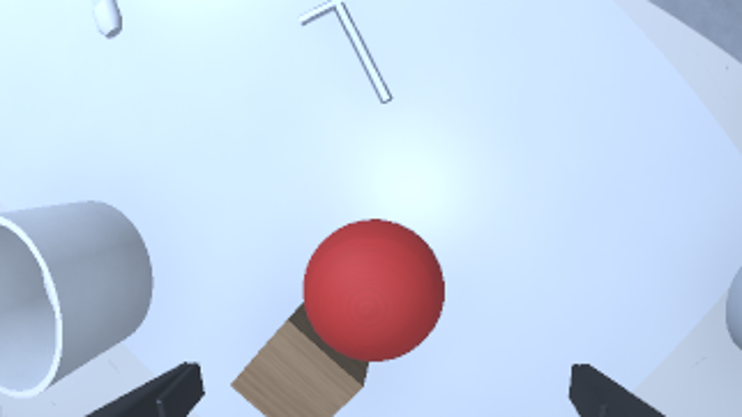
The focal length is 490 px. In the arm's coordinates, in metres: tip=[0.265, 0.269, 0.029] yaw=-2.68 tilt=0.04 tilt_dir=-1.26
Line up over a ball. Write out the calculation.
Ball: pixel (374, 291)
Where the gripper would land: (390, 329)
Error right in the picture ~ -0.005 m
Error up in the picture ~ 0.014 m
Picture right, in the arm's axes = (cos(yaw), sin(yaw)) = (cos(-2.68), sin(-2.68)) = (-0.895, -0.445)
Picture up, in the arm's axes = (-sin(yaw), cos(yaw)) = (0.445, -0.895)
Move = error right * picture right + error up * picture up = -0.005 * (-0.895, -0.445) + 0.014 * (0.445, -0.895) = (0.011, -0.010) m
Goal = tip + move = (0.265, 0.269) + (0.011, -0.010) = (0.276, 0.259) m
Length of the move = sqrt(0.011**2 + (-0.010)**2) = 0.015 m
Already lined up (within 0.02 m)? 0.015 < 0.02, so yes
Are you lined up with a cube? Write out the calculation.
Cube: pixel (300, 378)
Where the gripper would land: (390, 329)
Error right in the picture ~ -0.038 m
Error up in the picture ~ -0.026 m
Picture right, in the arm's axes = (cos(yaw), sin(yaw)) = (cos(-2.68), sin(-2.68)) = (-0.895, -0.445)
Picture up, in the arm's axes = (-sin(yaw), cos(yaw)) = (0.445, -0.895)
Move = error right * picture right + error up * picture up = -0.038 * (-0.895, -0.445) + (-0.026) * (0.445, -0.895) = (0.022, 0.040) m
Goal = tip + move = (0.265, 0.269) + (0.022, 0.040) = (0.287, 0.309) m
Length of the move = sqrt(0.022**2 + 0.040**2) = 0.046 m
Lined up (within 0.02 m)? 0.046 >= 0.02, so no
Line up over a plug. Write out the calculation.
Plug: pixel (107, 12)
Where the gripper would land: (390, 329)
Error right in the picture ~ -0.144 m
Error up in the picture ~ 0.144 m
Picture right, in the arm's axes = (cos(yaw), sin(yaw)) = (cos(-2.68), sin(-2.68)) = (-0.895, -0.445)
Picture up, in the arm's axes = (-sin(yaw), cos(yaw)) = (0.445, -0.895)
Move = error right * picture right + error up * picture up = -0.144 * (-0.895, -0.445) + 0.144 * (0.445, -0.895) = (0.193, -0.065) m
Goal = tip + move = (0.265, 0.269) + (0.193, -0.065) = (0.458, 0.204) m
Length of the move = sqrt(0.193**2 + (-0.065)**2) = 0.204 m
Already lined up (within 0.02 m)? 0.204 >= 0.02, so no
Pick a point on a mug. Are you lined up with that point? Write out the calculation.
Mug: pixel (17, 300)
Where the gripper would land: (390, 329)
Error right in the picture ~ -0.198 m
Error up in the picture ~ 0.002 m
Picture right, in the arm's axes = (cos(yaw), sin(yaw)) = (cos(-2.68), sin(-2.68)) = (-0.895, -0.445)
Picture up, in the arm's axes = (-sin(yaw), cos(yaw)) = (0.445, -0.895)
Move = error right * picture right + error up * picture up = -0.198 * (-0.895, -0.445) + 0.002 * (0.445, -0.895) = (0.178, 0.086) m
Goal = tip + move = (0.265, 0.269) + (0.178, 0.086) = (0.443, 0.355) m
Length of the move = sqrt(0.178**2 + 0.086**2) = 0.198 m
Lined up (within 0.02 m)? 0.198 >= 0.02, so no
